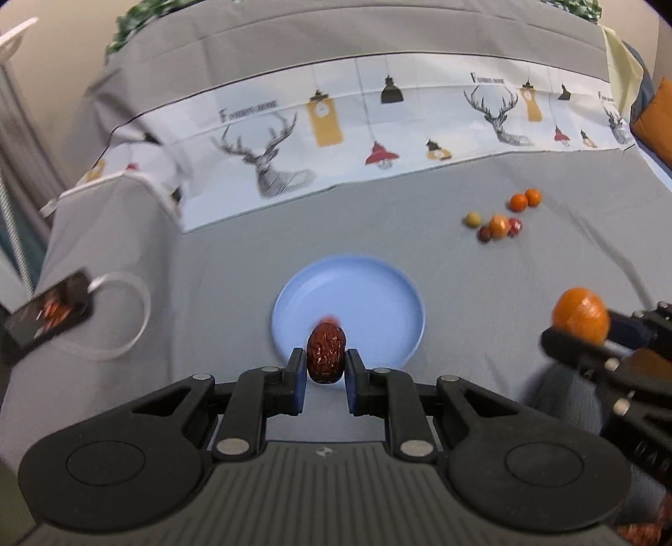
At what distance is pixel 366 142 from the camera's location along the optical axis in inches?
25.37

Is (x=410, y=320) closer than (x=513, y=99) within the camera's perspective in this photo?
Yes

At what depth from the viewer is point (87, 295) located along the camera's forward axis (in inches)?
10.85

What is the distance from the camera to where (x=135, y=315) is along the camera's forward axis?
12.68 inches

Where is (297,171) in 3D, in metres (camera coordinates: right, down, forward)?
(-0.064, -0.229, 0.631)

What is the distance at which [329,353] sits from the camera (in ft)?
0.473

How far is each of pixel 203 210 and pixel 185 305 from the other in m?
0.233

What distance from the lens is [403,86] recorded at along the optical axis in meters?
0.603

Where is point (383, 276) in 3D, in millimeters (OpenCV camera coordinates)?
(80, -6, 441)

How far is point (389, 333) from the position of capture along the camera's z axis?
39.5 cm

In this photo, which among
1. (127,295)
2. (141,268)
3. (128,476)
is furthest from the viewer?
(141,268)

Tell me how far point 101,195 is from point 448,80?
775 millimetres

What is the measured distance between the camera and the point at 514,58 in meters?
0.571

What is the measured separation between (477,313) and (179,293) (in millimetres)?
457

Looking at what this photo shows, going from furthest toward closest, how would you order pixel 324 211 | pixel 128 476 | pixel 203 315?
1. pixel 324 211
2. pixel 203 315
3. pixel 128 476

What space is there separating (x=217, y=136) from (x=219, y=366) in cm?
47.1

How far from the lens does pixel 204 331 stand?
429 mm

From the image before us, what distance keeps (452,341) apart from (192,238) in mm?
487

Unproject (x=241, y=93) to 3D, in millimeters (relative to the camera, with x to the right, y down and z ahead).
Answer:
(-182, -395, 559)

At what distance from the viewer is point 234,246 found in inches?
20.99

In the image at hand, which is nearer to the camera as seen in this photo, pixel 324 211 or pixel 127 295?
pixel 127 295

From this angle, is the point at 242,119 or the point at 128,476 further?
the point at 242,119

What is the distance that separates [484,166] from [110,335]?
0.747 meters
